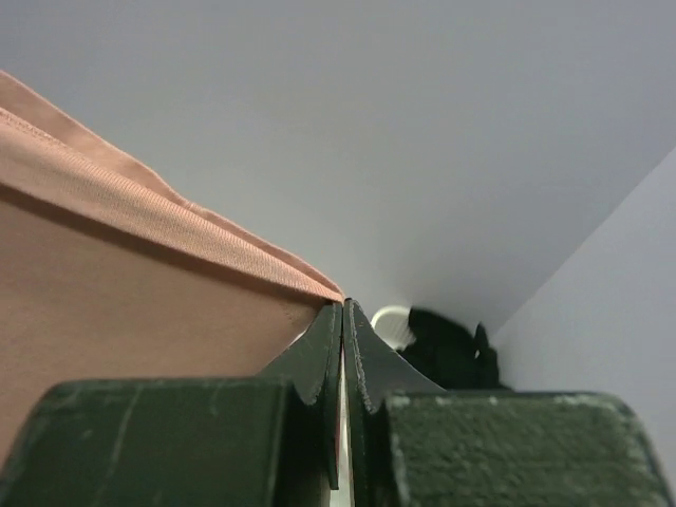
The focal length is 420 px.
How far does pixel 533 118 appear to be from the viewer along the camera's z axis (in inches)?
21.74

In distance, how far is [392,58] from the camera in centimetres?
54.1

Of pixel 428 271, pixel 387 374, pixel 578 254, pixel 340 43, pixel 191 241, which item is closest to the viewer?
pixel 387 374

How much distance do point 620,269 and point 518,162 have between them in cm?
20.4

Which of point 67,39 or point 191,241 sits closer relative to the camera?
point 191,241

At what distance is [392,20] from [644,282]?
45.6cm

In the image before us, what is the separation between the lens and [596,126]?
0.541 m

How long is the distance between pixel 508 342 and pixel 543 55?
1.590 ft

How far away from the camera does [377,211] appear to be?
694 mm

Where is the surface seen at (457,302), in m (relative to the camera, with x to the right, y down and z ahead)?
(0.210, 0.080, 0.783)

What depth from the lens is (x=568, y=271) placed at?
2.208 feet

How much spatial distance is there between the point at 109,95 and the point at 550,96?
0.659 metres

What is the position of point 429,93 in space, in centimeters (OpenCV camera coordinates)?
(11.2, -22.5, 55.9)

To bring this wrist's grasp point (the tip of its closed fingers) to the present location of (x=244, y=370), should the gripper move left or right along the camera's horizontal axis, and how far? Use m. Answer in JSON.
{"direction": "left", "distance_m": 0.039}

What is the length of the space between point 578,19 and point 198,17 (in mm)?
478

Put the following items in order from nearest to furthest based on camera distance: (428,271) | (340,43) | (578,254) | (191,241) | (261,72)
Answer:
(191,241) < (340,43) < (261,72) < (578,254) < (428,271)

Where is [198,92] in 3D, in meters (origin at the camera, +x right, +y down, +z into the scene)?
(-0.225, -0.254, 0.625)

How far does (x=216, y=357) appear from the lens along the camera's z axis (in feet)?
0.542

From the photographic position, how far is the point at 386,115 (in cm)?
59.0

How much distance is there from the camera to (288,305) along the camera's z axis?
0.161 meters

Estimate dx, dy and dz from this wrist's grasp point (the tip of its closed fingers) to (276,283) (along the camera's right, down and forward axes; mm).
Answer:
(-25, -9, 5)

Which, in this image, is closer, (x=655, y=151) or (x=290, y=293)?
(x=290, y=293)

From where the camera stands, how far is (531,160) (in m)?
0.587

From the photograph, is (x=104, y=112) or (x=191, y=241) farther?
(x=104, y=112)

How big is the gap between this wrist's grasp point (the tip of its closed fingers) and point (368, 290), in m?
0.665

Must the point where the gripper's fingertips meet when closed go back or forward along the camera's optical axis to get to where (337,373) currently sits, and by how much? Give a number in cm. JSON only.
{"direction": "back", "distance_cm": 6.2}

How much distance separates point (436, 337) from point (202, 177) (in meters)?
0.528
